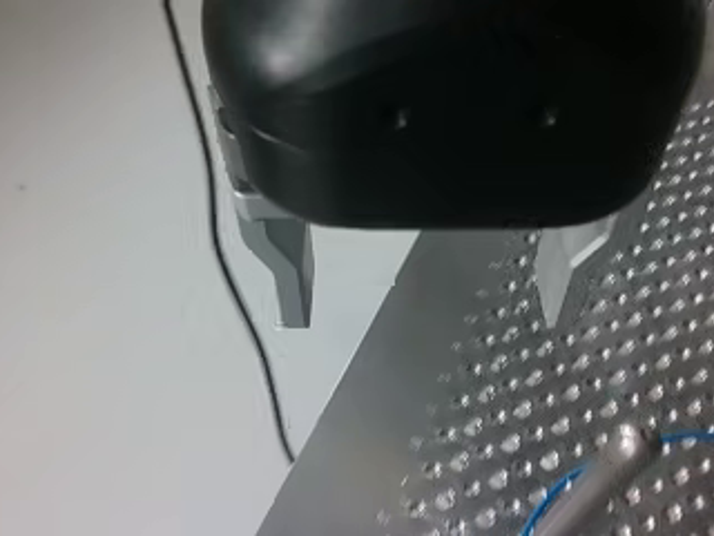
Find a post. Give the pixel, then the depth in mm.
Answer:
(594,487), 195 mm

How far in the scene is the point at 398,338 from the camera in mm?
370

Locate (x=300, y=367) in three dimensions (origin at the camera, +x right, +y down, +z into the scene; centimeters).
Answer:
(-3.1, 5.3, 36.4)

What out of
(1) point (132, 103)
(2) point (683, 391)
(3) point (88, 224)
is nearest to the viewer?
(2) point (683, 391)

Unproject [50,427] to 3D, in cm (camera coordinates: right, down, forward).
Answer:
(-15.3, 8.0, 34.1)

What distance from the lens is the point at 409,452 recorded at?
0.331 metres

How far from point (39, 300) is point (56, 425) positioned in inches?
3.22

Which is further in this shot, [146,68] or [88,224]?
[146,68]

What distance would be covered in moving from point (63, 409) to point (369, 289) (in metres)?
0.173

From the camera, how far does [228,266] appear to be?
0.400 metres

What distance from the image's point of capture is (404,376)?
35.7cm

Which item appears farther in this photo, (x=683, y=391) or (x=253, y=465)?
(x=683, y=391)

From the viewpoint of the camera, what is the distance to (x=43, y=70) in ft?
1.683

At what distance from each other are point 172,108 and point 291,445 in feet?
0.890

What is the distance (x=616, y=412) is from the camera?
347mm

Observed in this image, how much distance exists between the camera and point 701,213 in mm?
433

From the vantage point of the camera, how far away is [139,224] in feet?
1.390

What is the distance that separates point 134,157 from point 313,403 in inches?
8.61
